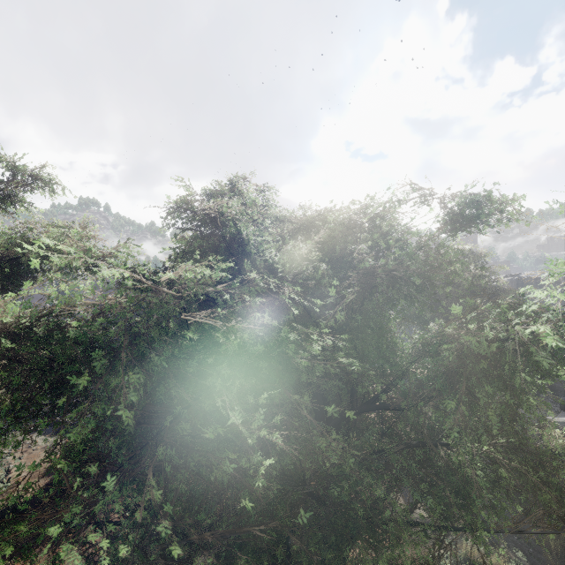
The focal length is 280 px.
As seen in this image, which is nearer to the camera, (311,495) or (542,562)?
(311,495)

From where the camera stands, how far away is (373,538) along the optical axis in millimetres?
2424

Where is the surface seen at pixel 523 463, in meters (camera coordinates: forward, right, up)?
(3.50, 2.99, -2.25)

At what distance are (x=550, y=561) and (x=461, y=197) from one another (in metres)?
9.00

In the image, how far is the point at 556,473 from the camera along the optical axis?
11.0ft

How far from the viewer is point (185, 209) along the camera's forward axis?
4.06 meters

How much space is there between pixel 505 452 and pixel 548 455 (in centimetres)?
43

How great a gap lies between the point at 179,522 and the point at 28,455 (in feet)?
38.7

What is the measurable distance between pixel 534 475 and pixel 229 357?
4208mm

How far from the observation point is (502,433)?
3910 millimetres

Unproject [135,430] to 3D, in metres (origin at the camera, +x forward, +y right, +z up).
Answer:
(1.98, -1.03, -1.03)

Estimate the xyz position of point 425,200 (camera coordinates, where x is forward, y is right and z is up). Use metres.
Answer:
(3.65, 1.84, 1.05)

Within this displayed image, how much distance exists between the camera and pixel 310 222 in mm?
6645

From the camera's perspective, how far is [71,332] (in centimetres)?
154

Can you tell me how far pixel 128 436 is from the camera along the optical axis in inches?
79.7

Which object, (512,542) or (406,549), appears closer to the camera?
(406,549)

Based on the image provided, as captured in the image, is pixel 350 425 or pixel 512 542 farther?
pixel 512 542

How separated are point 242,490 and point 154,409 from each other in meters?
0.78

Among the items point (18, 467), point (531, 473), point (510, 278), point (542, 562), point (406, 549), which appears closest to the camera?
point (18, 467)

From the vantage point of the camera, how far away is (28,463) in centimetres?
877

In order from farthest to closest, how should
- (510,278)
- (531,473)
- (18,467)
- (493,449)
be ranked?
(510,278) > (493,449) > (531,473) > (18,467)

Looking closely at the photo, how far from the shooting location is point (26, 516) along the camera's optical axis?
1.39 metres

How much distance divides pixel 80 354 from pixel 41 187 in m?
8.03
